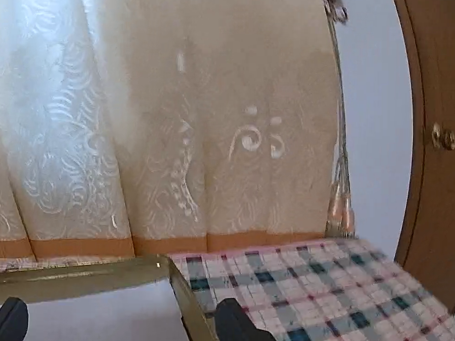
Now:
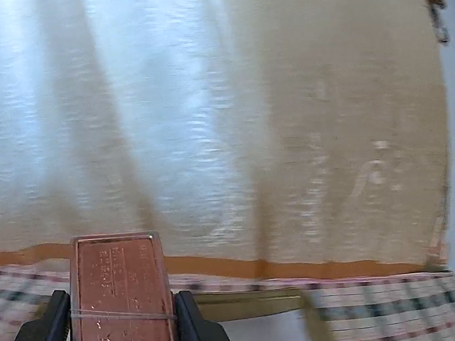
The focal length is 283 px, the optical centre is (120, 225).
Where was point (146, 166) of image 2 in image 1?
[13, 151]
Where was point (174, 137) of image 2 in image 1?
[36, 121]
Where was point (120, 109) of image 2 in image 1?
out of view
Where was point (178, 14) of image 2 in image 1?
[44, 7]
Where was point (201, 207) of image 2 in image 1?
[65, 187]
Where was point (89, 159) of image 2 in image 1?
out of view
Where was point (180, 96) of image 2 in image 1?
[41, 82]
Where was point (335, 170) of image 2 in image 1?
[201, 140]
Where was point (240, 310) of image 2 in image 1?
[104, 282]
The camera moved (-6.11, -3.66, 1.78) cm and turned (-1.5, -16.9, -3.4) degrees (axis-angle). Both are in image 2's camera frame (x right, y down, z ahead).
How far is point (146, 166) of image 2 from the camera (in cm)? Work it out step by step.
Match in image 1: (13, 151)
Lens distortion: too large to triangulate
Estimated depth: about 34.8 cm
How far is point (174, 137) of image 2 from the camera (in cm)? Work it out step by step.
Match in image 1: (36, 121)
Lens distortion: too large to triangulate
Estimated depth: about 31.2 cm
